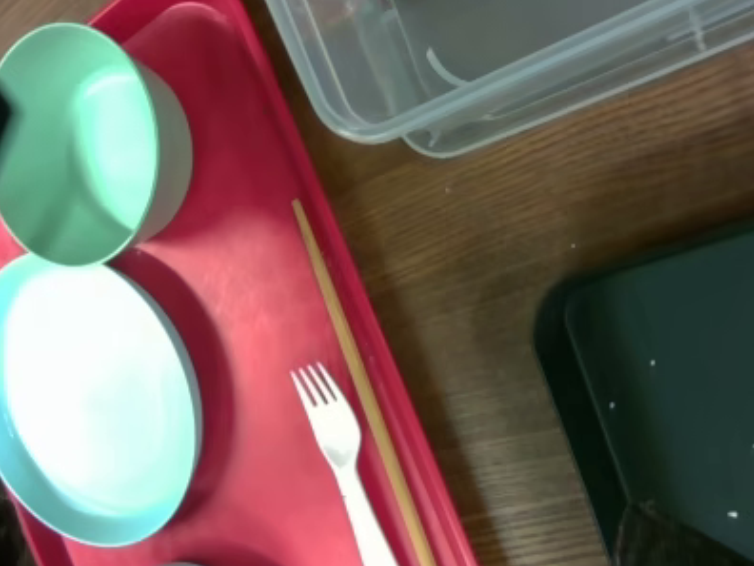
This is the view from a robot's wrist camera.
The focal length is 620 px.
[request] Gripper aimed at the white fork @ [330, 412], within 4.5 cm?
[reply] no
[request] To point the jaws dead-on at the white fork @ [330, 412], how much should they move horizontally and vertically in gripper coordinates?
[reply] Move the gripper 0.5 cm right and 10.9 cm down.
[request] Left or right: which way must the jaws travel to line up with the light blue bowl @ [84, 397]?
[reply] Left.
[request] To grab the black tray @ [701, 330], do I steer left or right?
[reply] Easy: right.
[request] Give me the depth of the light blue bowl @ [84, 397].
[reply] Its depth is about 38.7 cm.
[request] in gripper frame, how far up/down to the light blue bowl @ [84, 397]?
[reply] Move the gripper 14.3 cm down.
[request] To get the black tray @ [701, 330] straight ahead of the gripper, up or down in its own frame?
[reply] For pointing at the black tray @ [701, 330], the required vertical shift in the tool frame is down.
